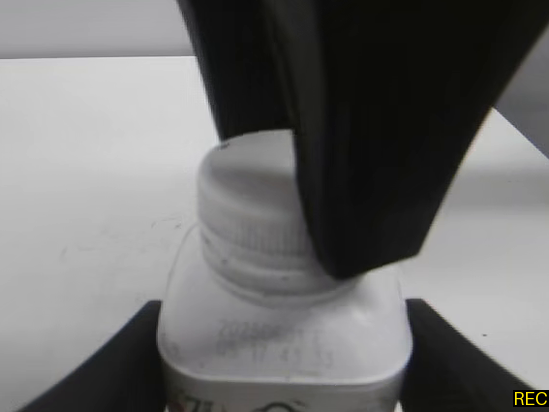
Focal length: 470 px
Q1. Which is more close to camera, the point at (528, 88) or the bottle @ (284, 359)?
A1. the bottle @ (284, 359)

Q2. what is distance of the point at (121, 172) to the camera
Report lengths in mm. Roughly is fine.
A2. 339 mm

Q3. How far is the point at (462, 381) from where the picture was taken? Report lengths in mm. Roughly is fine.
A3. 83 mm

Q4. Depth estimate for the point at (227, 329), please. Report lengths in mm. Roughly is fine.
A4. 97 mm

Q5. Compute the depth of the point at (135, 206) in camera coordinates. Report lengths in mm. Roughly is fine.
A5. 305 mm

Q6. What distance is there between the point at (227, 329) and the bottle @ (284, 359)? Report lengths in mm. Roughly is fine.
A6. 13 mm

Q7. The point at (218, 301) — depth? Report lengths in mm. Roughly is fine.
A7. 99 mm

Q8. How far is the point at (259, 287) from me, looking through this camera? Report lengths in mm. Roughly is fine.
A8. 96 mm

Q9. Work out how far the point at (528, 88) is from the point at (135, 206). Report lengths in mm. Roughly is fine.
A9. 516 mm

